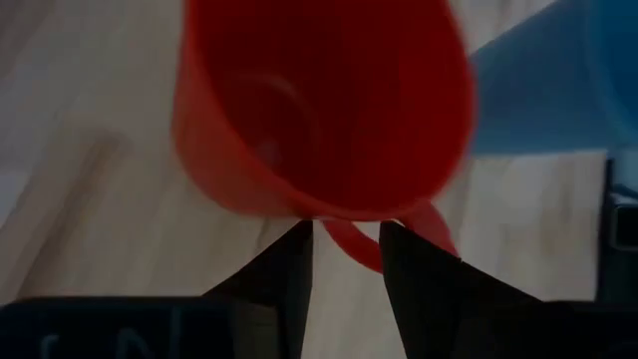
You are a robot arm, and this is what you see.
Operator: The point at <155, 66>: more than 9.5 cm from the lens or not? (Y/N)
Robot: Y
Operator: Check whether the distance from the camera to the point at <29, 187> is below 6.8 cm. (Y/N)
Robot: N
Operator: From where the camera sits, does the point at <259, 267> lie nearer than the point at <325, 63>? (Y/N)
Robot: Y
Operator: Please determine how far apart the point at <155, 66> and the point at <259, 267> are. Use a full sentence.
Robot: The distance from the point at <155, 66> to the point at <259, 267> is 12.3 cm.
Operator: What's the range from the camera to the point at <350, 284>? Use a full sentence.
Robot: The camera sees the point at <350, 284> at a depth of 18.4 cm.
